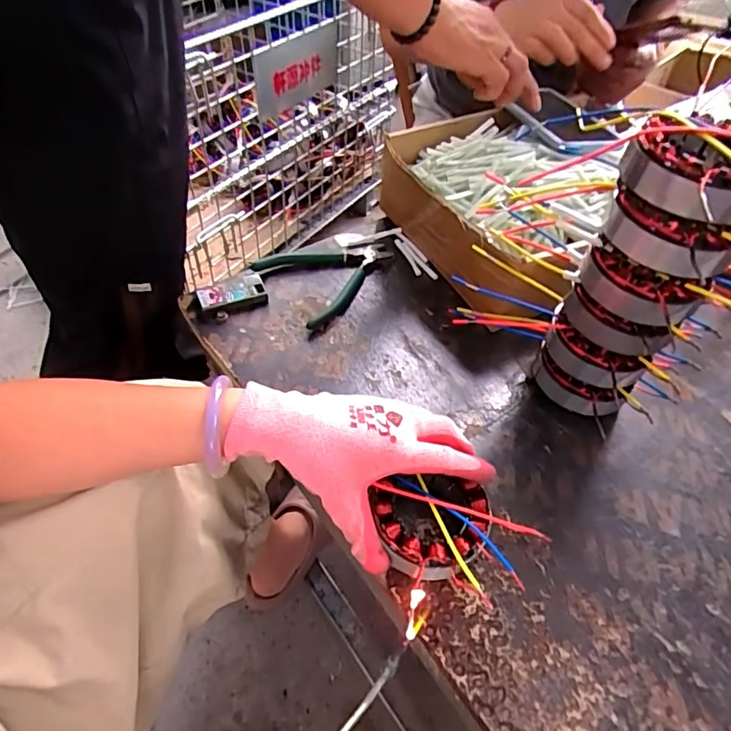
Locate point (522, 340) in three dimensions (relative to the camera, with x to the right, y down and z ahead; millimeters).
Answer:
(158, -24, 522)

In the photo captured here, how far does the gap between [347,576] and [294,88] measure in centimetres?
95.9

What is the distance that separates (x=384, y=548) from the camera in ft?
1.15

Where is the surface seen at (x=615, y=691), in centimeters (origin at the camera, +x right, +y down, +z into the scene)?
(16.2, 21.1, 32.6)

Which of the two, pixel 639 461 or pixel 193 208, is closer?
pixel 639 461

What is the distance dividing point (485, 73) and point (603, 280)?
0.26 metres

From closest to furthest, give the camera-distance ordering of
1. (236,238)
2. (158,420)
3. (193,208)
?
(158,420)
(193,208)
(236,238)

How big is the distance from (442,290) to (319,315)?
0.14 m

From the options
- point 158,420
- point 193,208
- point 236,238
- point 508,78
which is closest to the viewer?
point 158,420

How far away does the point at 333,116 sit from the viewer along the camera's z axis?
128.3 cm

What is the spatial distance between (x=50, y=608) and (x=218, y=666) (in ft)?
1.82

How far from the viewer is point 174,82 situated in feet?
1.77

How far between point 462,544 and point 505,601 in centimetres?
5.8

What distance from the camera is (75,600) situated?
0.35 meters

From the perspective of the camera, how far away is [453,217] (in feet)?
1.65

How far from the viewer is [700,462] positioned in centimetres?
44.5

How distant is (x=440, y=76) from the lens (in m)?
0.87

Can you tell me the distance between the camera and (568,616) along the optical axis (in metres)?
0.35

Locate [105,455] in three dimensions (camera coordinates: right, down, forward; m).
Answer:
(-0.168, 0.058, 0.330)

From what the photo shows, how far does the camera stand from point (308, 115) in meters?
1.35

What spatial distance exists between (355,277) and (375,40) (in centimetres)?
92.4

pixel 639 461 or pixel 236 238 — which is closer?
pixel 639 461
